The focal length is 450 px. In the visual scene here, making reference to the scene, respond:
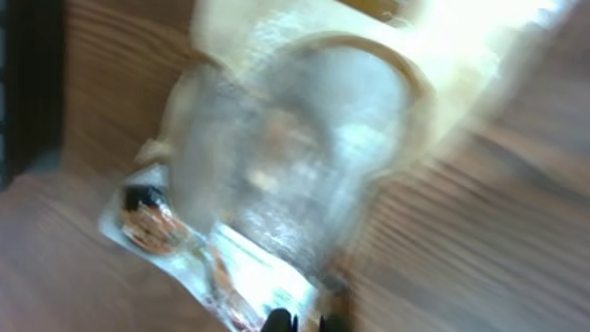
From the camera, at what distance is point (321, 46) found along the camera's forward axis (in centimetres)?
18.4

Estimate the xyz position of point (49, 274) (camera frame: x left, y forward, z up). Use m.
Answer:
(0.224, 0.425, -0.099)

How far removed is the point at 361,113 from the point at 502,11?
0.06 meters

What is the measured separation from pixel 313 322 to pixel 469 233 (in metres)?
0.08

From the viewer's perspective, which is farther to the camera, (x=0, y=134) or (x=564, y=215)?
(x=0, y=134)

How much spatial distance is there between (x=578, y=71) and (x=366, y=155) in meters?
0.08

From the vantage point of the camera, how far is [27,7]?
1.036 feet

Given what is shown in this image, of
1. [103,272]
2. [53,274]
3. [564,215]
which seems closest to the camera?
[564,215]

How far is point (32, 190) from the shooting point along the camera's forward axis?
1.391 feet

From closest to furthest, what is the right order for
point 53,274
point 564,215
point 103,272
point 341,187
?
point 564,215
point 341,187
point 103,272
point 53,274

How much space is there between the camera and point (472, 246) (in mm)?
171

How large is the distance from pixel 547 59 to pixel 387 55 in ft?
0.18

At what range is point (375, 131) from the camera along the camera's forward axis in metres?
0.17

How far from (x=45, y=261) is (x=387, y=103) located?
386 millimetres

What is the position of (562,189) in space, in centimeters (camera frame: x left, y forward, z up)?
(-9.1, 14.8, -0.8)

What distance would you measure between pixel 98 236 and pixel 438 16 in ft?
1.00

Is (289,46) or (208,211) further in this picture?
(208,211)

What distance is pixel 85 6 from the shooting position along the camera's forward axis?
0.32 m

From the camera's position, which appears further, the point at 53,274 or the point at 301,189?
the point at 53,274

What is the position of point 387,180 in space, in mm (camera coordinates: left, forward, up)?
(-40, 191, -6)

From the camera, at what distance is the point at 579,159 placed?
5.67 inches

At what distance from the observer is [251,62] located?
0.20m

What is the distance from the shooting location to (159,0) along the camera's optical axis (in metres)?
0.27
